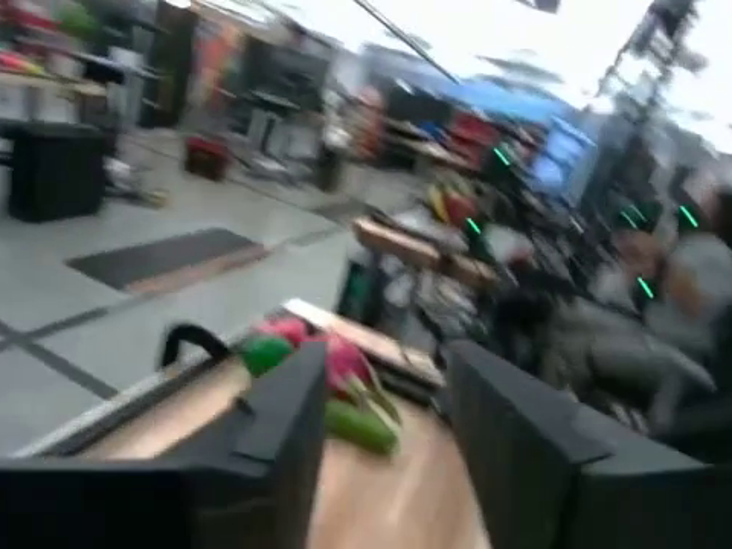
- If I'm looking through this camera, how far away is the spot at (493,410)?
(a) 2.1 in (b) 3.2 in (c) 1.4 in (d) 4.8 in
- b
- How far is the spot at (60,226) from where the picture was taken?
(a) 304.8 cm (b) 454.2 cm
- a
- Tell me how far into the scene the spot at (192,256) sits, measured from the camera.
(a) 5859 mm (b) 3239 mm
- b
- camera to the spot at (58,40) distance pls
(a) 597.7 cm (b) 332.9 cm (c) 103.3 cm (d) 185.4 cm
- b
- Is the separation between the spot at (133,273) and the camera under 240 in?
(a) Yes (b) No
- a
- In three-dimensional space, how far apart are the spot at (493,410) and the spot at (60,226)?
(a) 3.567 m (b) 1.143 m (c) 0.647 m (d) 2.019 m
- a
